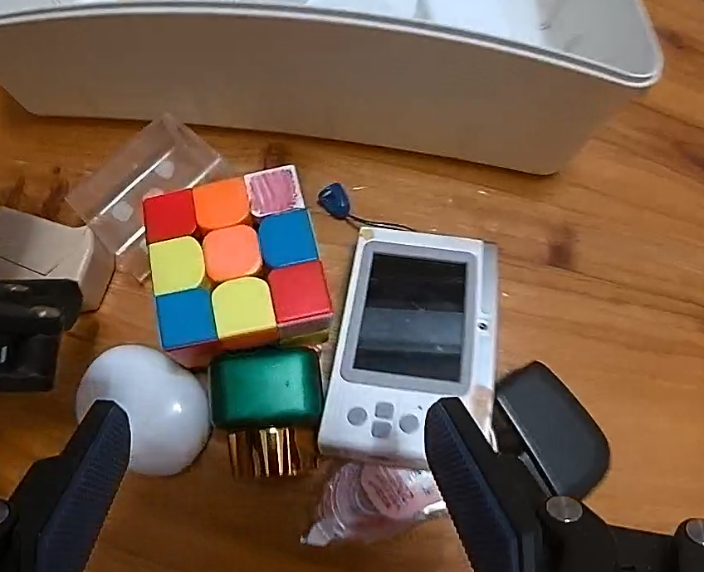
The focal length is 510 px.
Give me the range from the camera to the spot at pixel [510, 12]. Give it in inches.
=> Somewhere near 10.6 inches.
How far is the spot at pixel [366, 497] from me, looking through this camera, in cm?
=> I'd estimate 16.9 centimeters.
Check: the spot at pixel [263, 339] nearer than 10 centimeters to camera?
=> No.
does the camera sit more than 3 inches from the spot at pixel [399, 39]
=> Yes.
